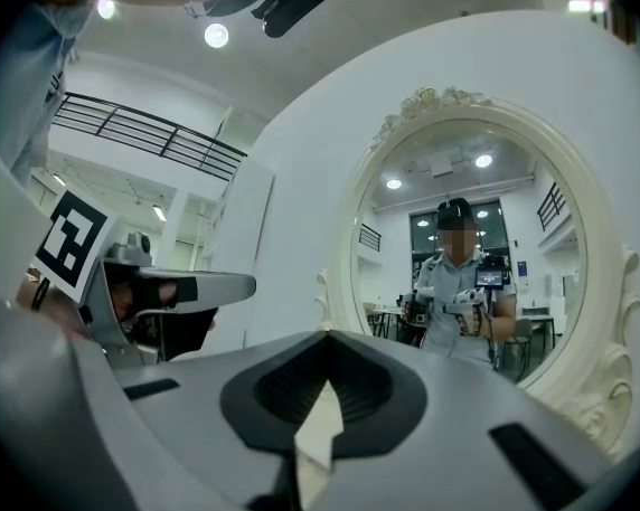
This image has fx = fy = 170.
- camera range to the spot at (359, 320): 0.347 meters
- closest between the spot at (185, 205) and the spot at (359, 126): the spot at (359, 126)
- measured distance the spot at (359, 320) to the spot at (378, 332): 0.049 meters
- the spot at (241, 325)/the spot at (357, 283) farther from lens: the spot at (241, 325)
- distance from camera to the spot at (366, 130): 0.524 meters
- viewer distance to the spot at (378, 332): 0.316 meters
